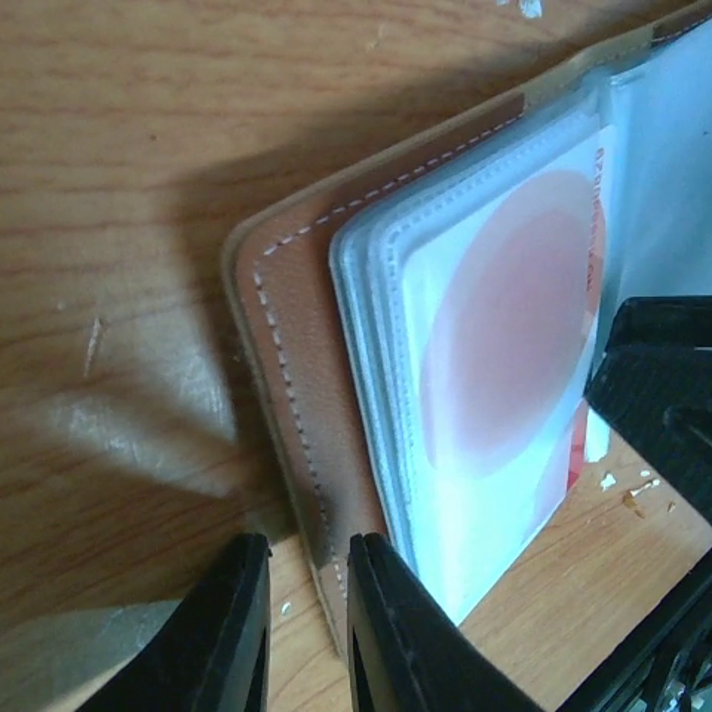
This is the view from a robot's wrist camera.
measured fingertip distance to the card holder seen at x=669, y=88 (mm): 113
